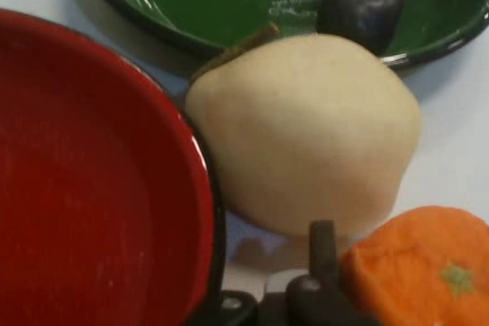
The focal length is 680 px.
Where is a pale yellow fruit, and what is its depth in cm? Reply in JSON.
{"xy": [310, 126], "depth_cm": 21.7}
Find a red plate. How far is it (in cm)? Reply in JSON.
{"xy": [79, 246], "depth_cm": 24.3}
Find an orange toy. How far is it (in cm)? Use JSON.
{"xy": [435, 274], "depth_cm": 15.6}
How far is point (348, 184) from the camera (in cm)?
22.2
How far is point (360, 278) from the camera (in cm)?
15.9
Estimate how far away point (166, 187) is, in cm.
24.0
